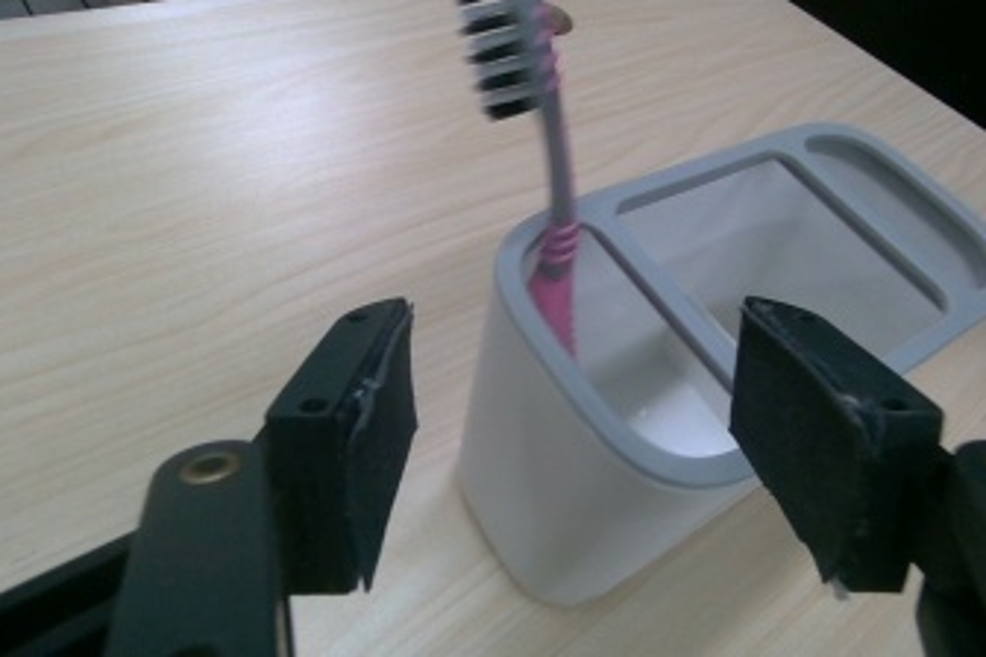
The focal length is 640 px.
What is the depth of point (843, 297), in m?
0.206
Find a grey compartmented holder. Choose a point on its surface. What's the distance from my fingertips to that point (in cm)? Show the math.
Where the fingertips would meet: at (568, 347), depth ≈ 11.4 cm
Grey compartmented holder: at (805, 221), depth ≈ 20.5 cm
Ahead = object depth - fingertip depth = 20.5 - 11.4 = 9.1 cm
Right of the fingertips ≈ 8.4 cm
Down from the fingertips ≈ -3.5 cm
Distance = sqrt(ahead^2 + right^2 + down^2) = sqrt(9.1^2 + 8.4^2 + (-3.5)^2) = 12.9 cm
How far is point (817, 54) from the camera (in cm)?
48.7
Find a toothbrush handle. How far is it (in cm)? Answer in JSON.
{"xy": [550, 283], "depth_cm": 15.3}
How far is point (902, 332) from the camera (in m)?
0.181
